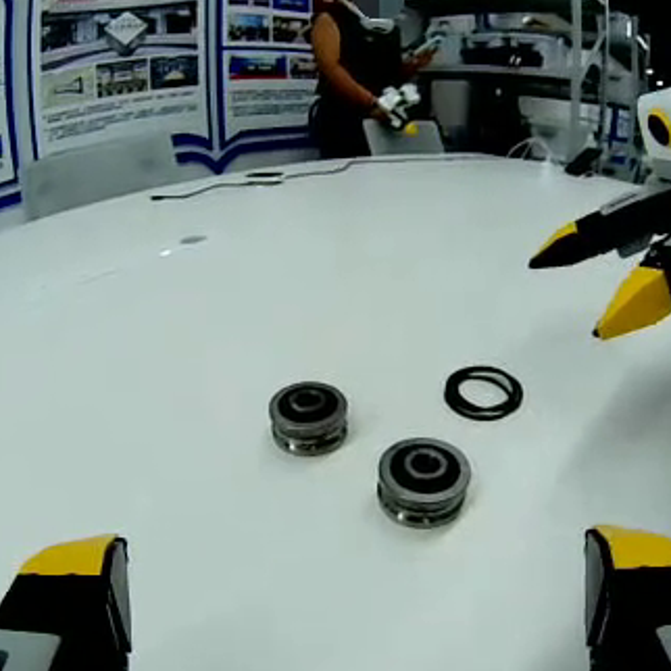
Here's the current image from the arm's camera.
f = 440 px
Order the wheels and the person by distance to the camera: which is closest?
wheels
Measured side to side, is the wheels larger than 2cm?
Yes
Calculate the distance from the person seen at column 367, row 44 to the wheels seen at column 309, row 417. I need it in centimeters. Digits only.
163.5
